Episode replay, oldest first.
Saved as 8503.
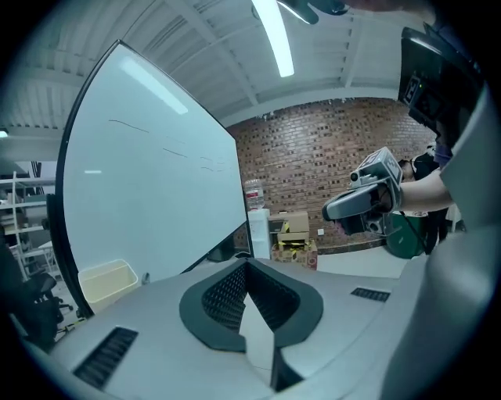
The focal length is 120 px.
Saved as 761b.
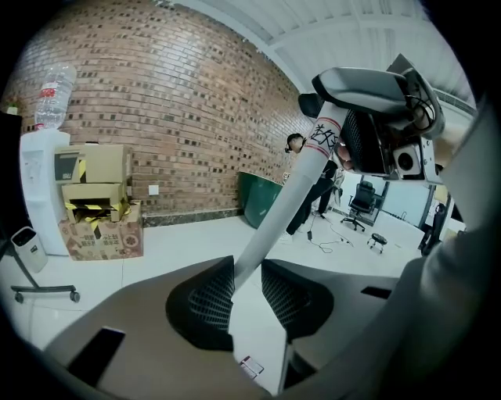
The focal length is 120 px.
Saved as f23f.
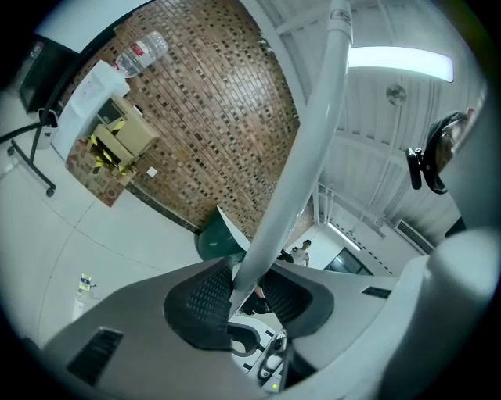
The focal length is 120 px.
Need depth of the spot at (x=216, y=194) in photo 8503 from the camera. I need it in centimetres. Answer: roughly 73 centimetres
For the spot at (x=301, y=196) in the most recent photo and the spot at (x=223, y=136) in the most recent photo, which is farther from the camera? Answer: the spot at (x=223, y=136) in the most recent photo
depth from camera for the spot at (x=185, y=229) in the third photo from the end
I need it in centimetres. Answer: roughly 44 centimetres
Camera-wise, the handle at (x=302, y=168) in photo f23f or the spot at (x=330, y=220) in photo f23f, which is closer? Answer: the handle at (x=302, y=168) in photo f23f
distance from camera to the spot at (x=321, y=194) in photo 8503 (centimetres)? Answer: roughly 157 centimetres
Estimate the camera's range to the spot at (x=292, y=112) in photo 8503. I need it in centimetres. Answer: roughly 165 centimetres
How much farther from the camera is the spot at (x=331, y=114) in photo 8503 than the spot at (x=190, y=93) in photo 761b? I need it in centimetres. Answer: 58 centimetres
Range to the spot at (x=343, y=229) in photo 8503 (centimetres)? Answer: roughly 19 centimetres
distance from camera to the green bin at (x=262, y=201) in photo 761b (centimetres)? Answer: roughly 120 centimetres
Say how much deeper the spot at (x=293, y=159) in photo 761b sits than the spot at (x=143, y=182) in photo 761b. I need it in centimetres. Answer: roughly 148 centimetres
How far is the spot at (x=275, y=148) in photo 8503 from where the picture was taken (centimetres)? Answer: roughly 179 centimetres
